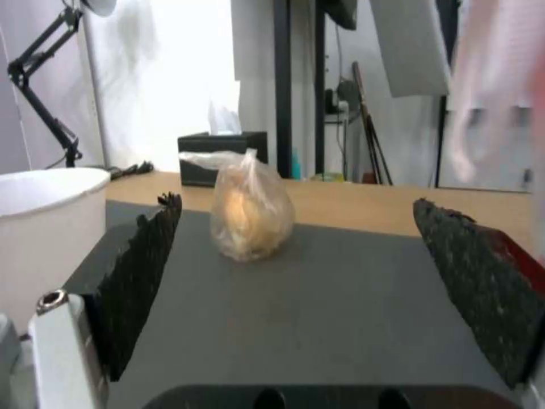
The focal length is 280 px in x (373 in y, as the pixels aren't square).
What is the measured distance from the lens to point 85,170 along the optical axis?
392 millimetres

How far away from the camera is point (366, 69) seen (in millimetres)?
2617

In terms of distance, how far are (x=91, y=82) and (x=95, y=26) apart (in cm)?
13.4

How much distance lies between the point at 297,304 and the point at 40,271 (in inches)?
9.88

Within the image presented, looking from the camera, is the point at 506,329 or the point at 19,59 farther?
the point at 19,59

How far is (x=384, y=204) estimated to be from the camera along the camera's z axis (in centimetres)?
54.1

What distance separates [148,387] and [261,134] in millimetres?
551

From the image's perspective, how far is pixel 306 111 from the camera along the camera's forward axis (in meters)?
1.231

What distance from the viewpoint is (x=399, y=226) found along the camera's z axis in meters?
0.451

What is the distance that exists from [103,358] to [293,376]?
176mm

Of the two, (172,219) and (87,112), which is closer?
(172,219)

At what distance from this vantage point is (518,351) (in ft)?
0.244

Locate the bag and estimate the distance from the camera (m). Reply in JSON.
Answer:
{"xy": [249, 212], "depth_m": 0.338}

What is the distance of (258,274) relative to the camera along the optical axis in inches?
13.89

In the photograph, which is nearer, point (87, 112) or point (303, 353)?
point (303, 353)

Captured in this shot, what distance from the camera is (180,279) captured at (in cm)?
35.1

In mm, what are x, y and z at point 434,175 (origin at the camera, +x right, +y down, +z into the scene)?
(1485, -228, 2582)

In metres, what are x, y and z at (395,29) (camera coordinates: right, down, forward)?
(0.661, -0.736, 1.513)
